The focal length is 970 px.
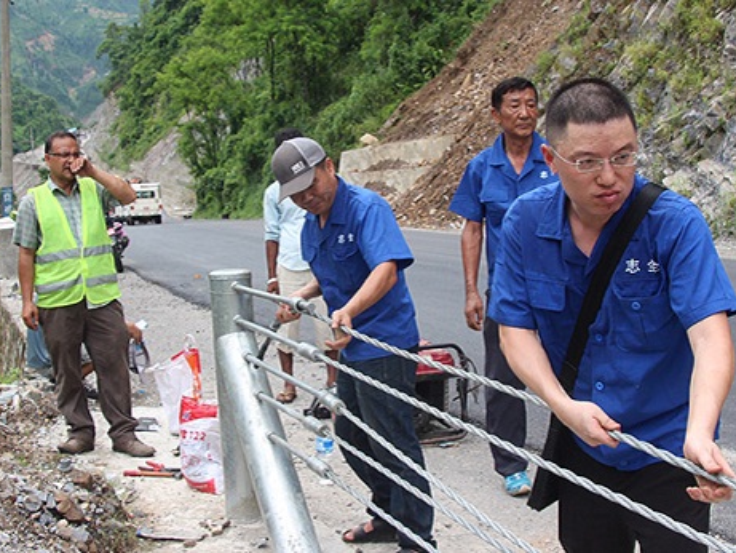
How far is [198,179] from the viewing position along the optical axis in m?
50.2

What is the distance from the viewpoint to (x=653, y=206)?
2257 mm

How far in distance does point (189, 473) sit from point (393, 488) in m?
1.18

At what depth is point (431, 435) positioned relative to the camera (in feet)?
17.9

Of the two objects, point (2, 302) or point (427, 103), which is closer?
point (2, 302)

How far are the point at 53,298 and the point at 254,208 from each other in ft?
117

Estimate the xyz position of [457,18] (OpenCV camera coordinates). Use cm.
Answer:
(284, -821, 3075)

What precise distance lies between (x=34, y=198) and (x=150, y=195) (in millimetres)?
41239

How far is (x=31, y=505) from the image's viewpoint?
12.9 feet

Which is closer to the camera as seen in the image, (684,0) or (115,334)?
(115,334)

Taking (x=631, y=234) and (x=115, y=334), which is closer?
(x=631, y=234)

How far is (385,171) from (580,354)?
24522 millimetres

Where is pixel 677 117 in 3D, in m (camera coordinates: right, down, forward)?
(5.42, -2.78, 16.91)

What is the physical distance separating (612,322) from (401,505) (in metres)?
1.68

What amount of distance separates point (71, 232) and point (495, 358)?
2407 mm

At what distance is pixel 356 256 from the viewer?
157 inches

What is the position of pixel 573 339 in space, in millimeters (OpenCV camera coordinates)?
(517, 158, 2428)

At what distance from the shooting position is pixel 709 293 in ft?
7.03

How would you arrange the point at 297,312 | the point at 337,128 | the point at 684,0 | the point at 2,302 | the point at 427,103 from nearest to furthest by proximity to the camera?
1. the point at 297,312
2. the point at 2,302
3. the point at 684,0
4. the point at 427,103
5. the point at 337,128

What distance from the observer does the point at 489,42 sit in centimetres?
2734

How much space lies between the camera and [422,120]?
2707cm

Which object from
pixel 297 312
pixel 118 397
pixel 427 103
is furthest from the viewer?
pixel 427 103

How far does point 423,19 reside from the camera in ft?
106
